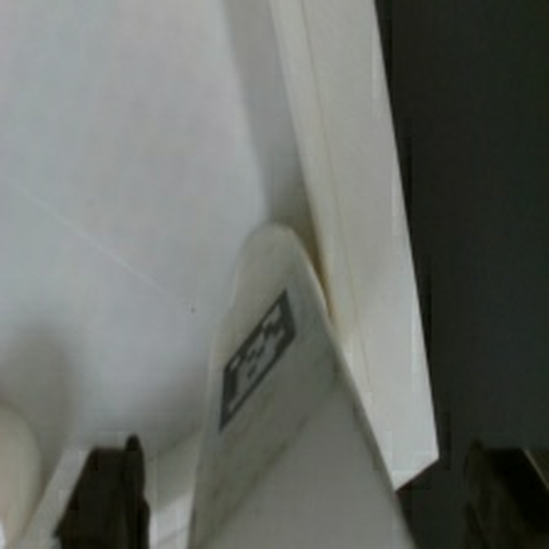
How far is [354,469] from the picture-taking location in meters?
0.062

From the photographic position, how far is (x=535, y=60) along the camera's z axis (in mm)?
151

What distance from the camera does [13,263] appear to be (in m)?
0.143

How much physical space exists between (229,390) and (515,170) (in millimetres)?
131

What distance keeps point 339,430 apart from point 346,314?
0.071 metres

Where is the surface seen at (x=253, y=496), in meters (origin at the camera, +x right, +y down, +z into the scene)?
(-0.004, 0.020, 0.061)

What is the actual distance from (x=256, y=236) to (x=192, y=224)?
0.080 feet

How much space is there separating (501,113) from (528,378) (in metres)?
0.067

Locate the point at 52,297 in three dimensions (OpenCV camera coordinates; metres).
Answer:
(-0.085, 0.006, 0.146)

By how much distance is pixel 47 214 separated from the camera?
14.2cm

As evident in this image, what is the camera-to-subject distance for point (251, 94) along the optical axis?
0.142 metres

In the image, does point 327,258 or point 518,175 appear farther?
point 518,175

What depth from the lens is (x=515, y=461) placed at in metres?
0.077

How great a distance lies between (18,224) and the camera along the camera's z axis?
14.1cm

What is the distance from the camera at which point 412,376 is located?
5.32 inches

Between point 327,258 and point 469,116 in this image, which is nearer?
point 327,258

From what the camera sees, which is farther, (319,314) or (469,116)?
(469,116)

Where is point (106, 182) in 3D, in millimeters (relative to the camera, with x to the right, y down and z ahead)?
(-63, -18, 142)

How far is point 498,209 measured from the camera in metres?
0.158

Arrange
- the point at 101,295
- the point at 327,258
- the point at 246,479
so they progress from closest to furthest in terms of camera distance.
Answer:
the point at 246,479 < the point at 327,258 < the point at 101,295

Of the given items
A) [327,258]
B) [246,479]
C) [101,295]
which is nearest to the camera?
[246,479]

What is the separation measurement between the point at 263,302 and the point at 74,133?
0.082 meters
